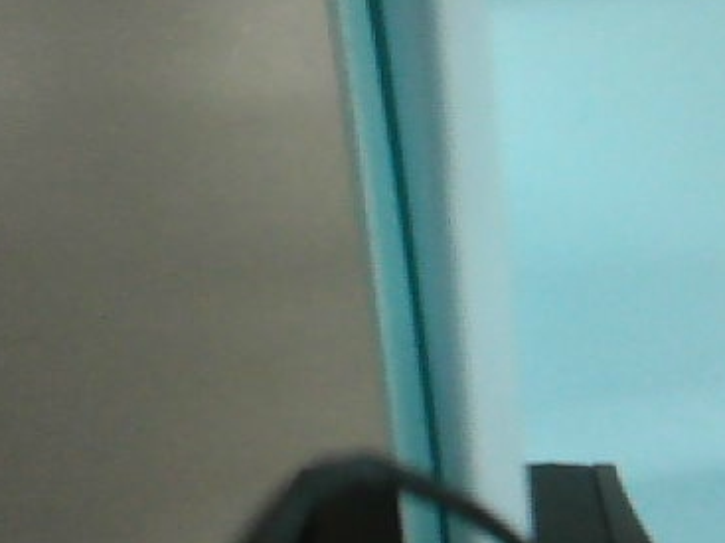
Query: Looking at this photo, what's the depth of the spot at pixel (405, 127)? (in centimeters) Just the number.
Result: 9.2
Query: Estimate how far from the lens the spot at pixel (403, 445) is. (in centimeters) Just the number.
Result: 10.1
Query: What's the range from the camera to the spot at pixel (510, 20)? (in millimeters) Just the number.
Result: 204
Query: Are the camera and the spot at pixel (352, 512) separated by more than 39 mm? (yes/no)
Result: yes
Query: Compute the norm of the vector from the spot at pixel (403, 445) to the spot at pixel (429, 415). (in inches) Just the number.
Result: 0.5
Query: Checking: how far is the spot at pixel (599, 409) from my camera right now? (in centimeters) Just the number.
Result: 21.9
